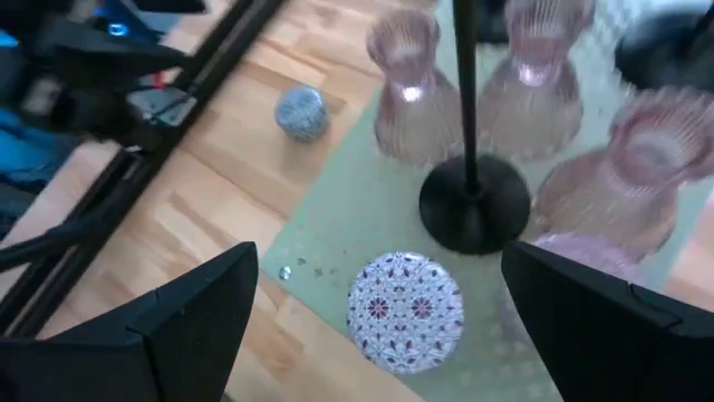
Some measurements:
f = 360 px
[INFO] pixel (x=412, y=84) z distance from camera (inches): 8
[INFO] closer to camera (pixel (x=296, y=72) vs pixel (x=64, y=338)): pixel (x=64, y=338)
[INFO] pixel (x=64, y=338) / pixel (x=296, y=72) distance (inches): 19
[INFO] pixel (x=116, y=321) → pixel (x=412, y=84) length (inches): 7
